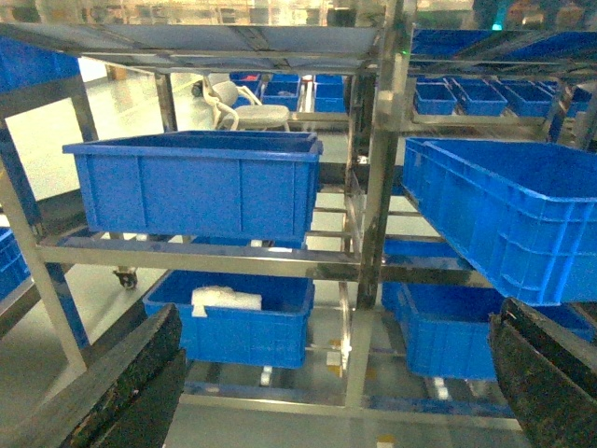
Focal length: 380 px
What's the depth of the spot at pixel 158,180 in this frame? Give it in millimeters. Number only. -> 708
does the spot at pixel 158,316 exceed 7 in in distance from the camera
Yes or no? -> no
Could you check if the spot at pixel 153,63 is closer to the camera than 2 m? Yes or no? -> yes
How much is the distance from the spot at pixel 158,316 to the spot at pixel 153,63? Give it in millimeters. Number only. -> 1059
